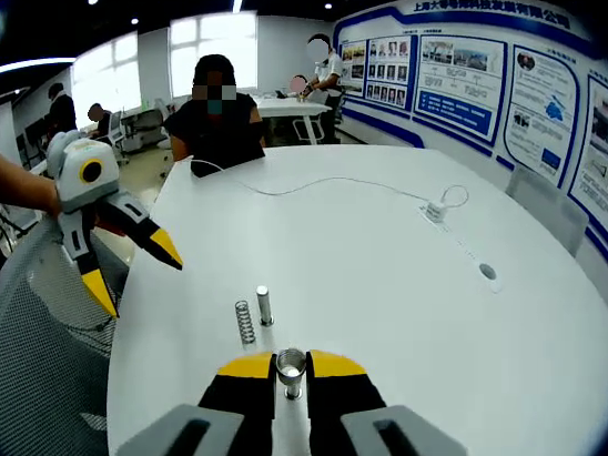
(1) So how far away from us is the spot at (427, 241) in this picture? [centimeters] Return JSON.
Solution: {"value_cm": 38.8}
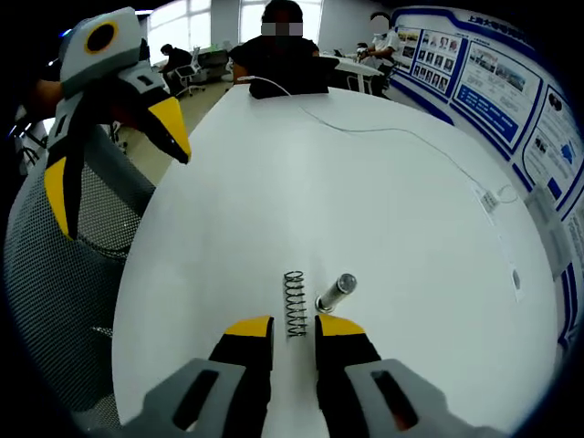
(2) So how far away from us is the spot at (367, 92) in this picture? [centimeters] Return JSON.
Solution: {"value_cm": 175.6}
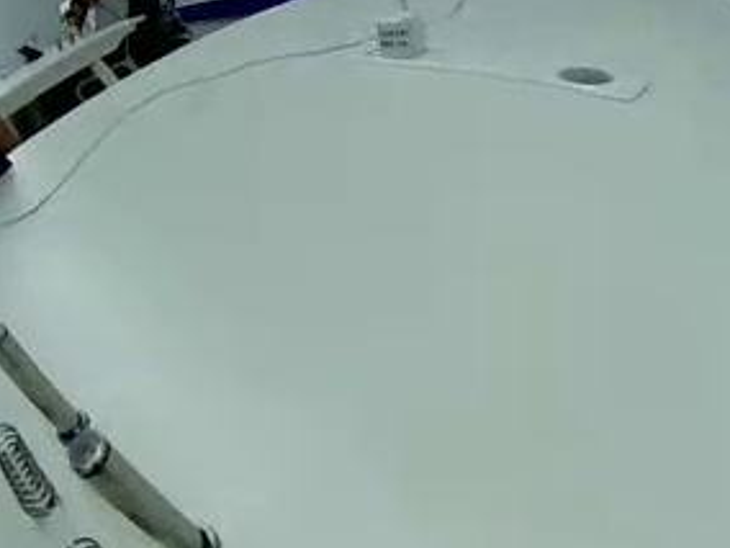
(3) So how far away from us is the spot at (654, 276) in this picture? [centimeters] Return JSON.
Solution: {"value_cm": 19.1}
